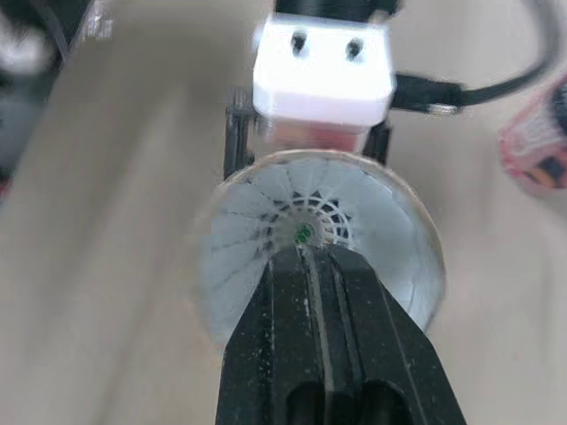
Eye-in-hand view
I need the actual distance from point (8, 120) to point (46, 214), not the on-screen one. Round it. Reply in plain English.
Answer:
From point (8, 120) to point (46, 214) it is 14 cm.
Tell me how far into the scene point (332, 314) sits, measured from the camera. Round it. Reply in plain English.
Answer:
The camera sees point (332, 314) at a depth of 7 cm.
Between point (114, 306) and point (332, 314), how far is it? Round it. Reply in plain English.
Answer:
Point (332, 314) and point (114, 306) sit about 20 cm from each other.
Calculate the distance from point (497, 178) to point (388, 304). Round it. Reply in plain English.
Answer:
The vector from point (497, 178) to point (388, 304) has a length of 27 cm.
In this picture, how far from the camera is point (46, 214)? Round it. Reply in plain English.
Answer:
The camera sees point (46, 214) at a depth of 24 cm.
